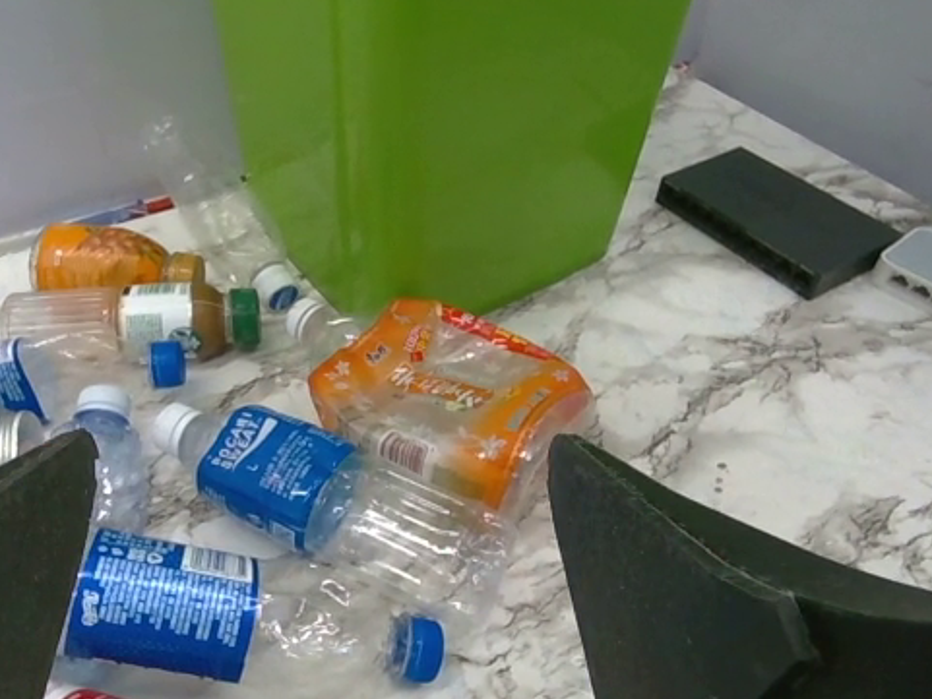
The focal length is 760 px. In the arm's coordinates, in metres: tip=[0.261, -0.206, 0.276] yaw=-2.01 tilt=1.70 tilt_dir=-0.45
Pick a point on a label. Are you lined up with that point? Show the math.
Label: pixel (268, 463)
Where the gripper would land, going straight down: below the image
Error right in the image ≈ -0.042 m
Error up in the image ≈ 0.158 m
Image right, in the arm's axes = (cos(yaw), sin(yaw)) = (cos(-2.01), sin(-2.01)) = (-0.425, -0.905)
Image up, in the arm's axes = (-sin(yaw), cos(yaw)) = (0.905, -0.425)
Move = error right × image right + error up × image up = -0.042 × (-0.425, -0.905) + 0.158 × (0.905, -0.425) = (0.161, -0.029) m
Goal = tip + move = (0.261, -0.206) + (0.161, -0.029) = (0.422, -0.235) m
Length of the move = √(0.161² + (-0.029)²) = 0.164 m
Lined up (within 0.02 m)? 0.164 ≥ 0.02, so no
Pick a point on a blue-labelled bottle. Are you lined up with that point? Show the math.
Blue-labelled bottle: pixel (433, 548)
Where the gripper would land, going straight down: below the image
Error right in the image ≈ 0.046 m
Error up in the image ≈ 0.142 m
Image right, in the arm's axes = (cos(yaw), sin(yaw)) = (cos(-2.01), sin(-2.01)) = (-0.425, -0.905)
Image up, in the arm's axes = (-sin(yaw), cos(yaw)) = (0.905, -0.425)
Move = error right × image right + error up × image up = 0.046 × (-0.425, -0.905) + 0.142 × (0.905, -0.425) = (0.109, -0.102) m
Goal = tip + move = (0.261, -0.206) + (0.109, -0.102) = (0.370, -0.308) m
Length of the move = √(0.109² + (-0.102)²) = 0.149 m
Lined up (within 0.02 m)? 0.149 ≥ 0.02, so no
